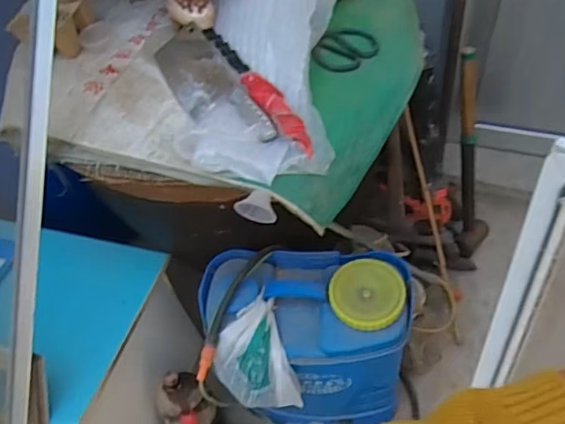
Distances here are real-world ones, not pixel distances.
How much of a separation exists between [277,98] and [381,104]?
16.5 cm

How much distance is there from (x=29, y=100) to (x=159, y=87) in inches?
7.65

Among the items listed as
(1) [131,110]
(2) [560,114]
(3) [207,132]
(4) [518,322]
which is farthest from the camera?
(2) [560,114]

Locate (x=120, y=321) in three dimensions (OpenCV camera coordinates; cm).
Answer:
(-29.8, 20.1, 98.6)

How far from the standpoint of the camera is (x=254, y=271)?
962 mm

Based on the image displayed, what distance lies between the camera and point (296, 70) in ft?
2.61

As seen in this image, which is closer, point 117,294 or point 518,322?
point 518,322

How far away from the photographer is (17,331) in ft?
2.74

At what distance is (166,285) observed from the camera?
1.13m

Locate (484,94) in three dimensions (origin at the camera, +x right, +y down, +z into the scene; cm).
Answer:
(57.1, -33.1, 151.9)

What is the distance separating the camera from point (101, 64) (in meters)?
0.92

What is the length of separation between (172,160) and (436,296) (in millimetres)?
800

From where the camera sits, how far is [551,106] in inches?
58.36

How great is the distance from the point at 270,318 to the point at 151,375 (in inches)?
15.02

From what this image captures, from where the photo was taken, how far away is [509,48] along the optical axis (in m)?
1.42

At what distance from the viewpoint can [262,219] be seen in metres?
0.73

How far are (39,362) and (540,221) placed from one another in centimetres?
76.7

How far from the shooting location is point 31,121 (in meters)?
0.78

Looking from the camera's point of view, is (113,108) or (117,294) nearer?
(113,108)

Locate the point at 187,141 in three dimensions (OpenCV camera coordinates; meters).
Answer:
(-0.133, -0.099, 0.754)

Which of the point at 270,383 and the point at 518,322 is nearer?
the point at 518,322

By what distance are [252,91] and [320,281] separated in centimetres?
37.5

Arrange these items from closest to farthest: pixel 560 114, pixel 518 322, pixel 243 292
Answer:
pixel 518 322 < pixel 243 292 < pixel 560 114
